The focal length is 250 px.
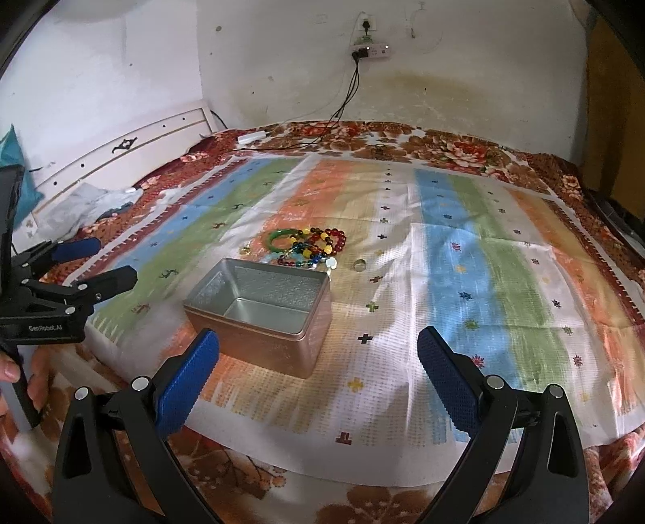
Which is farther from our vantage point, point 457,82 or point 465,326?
point 457,82

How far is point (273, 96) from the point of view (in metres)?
1.075

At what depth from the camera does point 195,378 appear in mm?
80

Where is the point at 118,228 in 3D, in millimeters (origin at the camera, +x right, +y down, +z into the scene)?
(-578, -98, 528)

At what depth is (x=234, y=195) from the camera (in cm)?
62.5

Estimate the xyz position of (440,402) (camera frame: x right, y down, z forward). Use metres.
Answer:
(0.115, 0.137, 0.195)

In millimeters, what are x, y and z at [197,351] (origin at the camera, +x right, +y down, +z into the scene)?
(-50, 36, 86)

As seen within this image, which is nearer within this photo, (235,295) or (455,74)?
(235,295)

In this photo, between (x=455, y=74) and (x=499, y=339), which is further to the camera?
(x=455, y=74)

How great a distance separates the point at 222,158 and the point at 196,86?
688mm

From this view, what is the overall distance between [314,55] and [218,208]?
0.929m

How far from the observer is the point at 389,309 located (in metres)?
0.301

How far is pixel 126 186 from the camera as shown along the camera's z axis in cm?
78.7

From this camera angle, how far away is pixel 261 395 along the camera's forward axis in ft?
0.717

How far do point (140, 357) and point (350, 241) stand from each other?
0.379 metres

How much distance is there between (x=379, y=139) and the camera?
950 millimetres

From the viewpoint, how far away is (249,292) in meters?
0.322

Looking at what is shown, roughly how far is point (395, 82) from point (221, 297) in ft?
3.679

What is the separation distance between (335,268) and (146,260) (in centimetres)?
37.3

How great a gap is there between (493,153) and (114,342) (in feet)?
4.168

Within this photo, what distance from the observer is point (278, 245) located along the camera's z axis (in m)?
0.441

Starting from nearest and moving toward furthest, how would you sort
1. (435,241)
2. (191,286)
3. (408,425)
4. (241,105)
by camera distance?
1. (408,425)
2. (191,286)
3. (435,241)
4. (241,105)

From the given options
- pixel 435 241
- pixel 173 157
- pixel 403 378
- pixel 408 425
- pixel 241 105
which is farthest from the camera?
pixel 241 105
